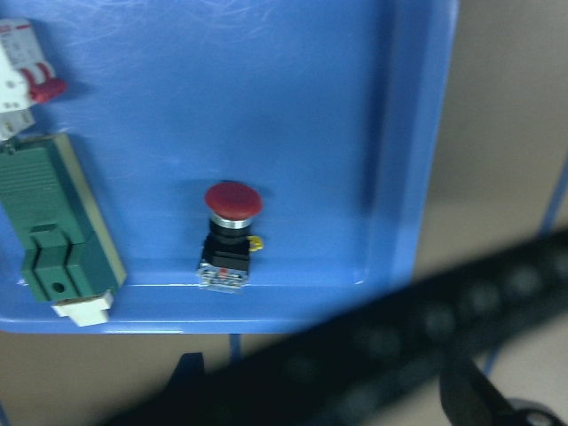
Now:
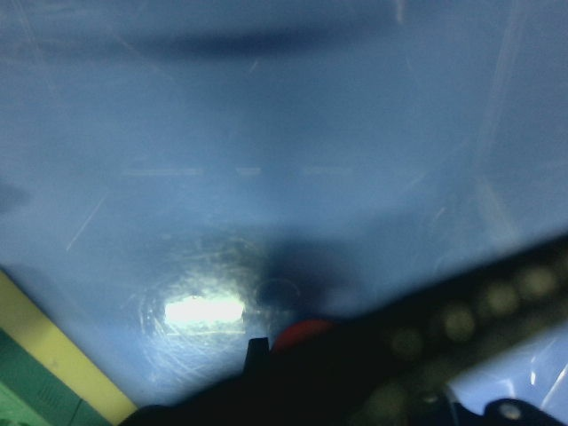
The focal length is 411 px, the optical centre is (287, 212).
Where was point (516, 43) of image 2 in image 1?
[337, 28]
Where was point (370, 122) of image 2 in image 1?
[284, 59]
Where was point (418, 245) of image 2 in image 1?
[310, 129]
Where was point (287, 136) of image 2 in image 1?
[250, 63]
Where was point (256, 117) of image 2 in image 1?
[237, 52]
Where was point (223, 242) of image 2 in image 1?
[215, 122]
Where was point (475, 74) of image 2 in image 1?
[324, 40]
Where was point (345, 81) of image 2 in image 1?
[274, 38]
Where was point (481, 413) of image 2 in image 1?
on the gripper
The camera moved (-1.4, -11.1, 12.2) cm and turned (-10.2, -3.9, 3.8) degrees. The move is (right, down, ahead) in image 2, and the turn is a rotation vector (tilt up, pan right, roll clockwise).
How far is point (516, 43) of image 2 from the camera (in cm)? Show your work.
Same point in image 1: (337, 28)
Lens distortion: small
With the camera's turn undone = (337, 28) rotated by (10.2, 3.9, -3.8) degrees = (356, -76)
Parallax in x = 356 - 516 = -160 px
Pixels from centre = 356 - 287 = 69 px
Depth = (focal length * move right - pixels from centre * move ahead) / parallax = (411 * (-1.4) - 69 * 12.2) / (-160) = (-575.4 - 841.8) / (-160) = -1417.2 / (-160) = 8.9 cm
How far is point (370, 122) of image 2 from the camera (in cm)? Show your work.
Same point in image 1: (284, 59)
Lens distortion: small
With the camera's turn undone = (284, 59) rotated by (10.2, 3.9, -3.8) degrees = (299, -32)
Parallax in y = -32 - 122 = -154 px
Pixels from centre = -32 - 212 = -244 px
Depth = (focal length * move down - pixels from centre * move ahead) / parallax = (411 * (-11.1) - (-244) * 12.2) / (-154) = (-4562.1 - (-2976.8)) / (-154) = -1585.3 / (-154) = 10.3 cm
